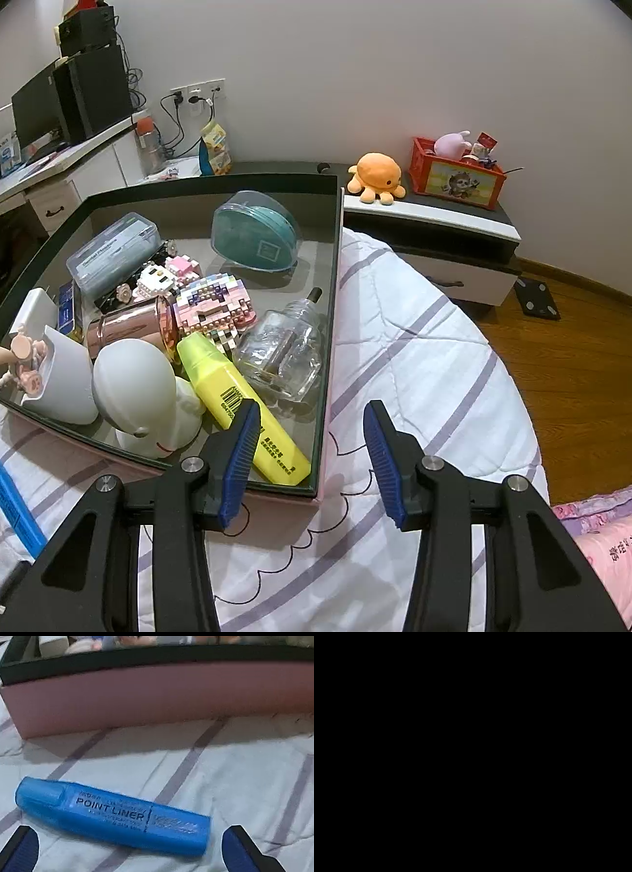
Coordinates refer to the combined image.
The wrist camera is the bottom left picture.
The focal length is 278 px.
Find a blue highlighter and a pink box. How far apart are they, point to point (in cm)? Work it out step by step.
Blue highlighter: pixel (113, 814), depth ≈ 12.9 cm
Pink box: pixel (179, 694), depth ≈ 17.2 cm
Difference across the image ≈ 7.7 cm
Depth difference = 17.2 - 12.9 = 4.3 cm
Distance = √(difference across the image² + depth difference²) = √(7.7² + 4.3²) = 8.8 cm
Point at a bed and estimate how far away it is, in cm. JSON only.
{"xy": [292, 782], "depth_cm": 14.7}
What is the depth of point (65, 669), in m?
0.153
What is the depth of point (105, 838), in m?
0.129
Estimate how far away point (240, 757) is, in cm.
16.2
